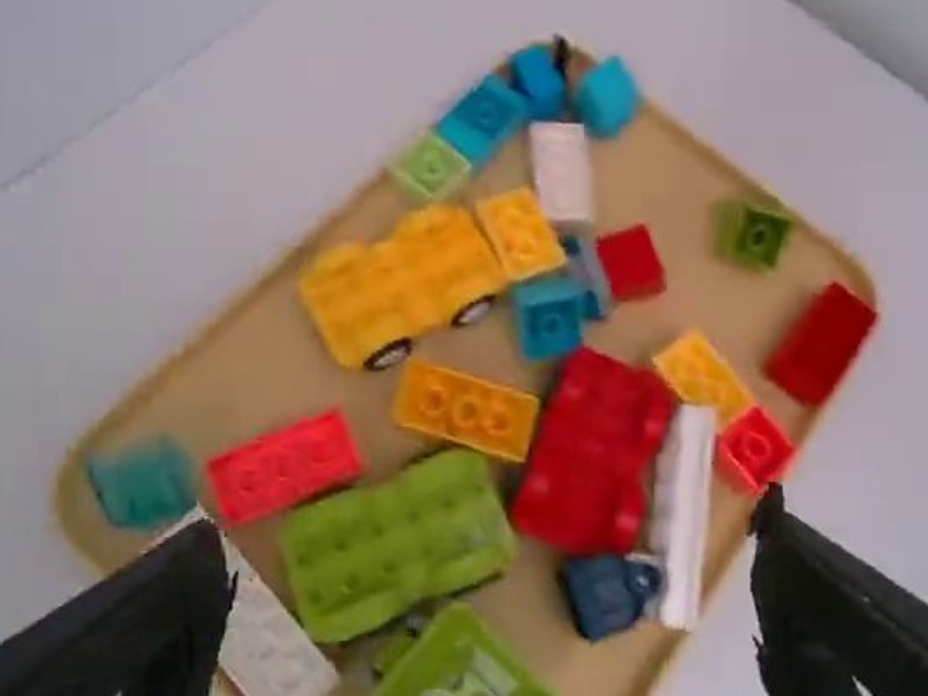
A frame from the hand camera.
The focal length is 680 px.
| the red block at (310, 456) span across (centimeters) | 3.4 |
| the red block at (310, 456) size along longest axis (centimeters) | 6.3 |
